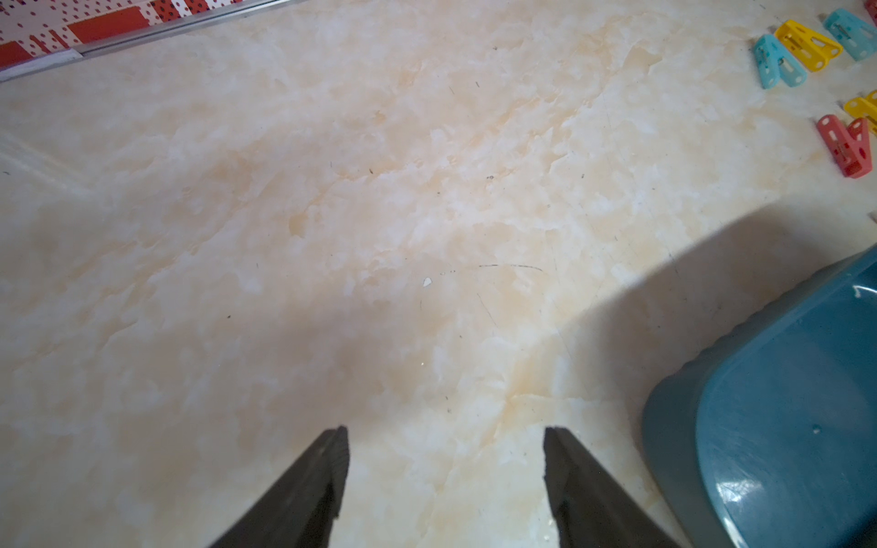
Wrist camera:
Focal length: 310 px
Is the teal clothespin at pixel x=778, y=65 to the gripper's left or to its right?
I'm going with right.
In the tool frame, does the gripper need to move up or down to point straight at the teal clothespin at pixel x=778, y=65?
The gripper should go up.
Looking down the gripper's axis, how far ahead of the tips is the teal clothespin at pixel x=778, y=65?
The teal clothespin at pixel x=778, y=65: 275 millimetres.
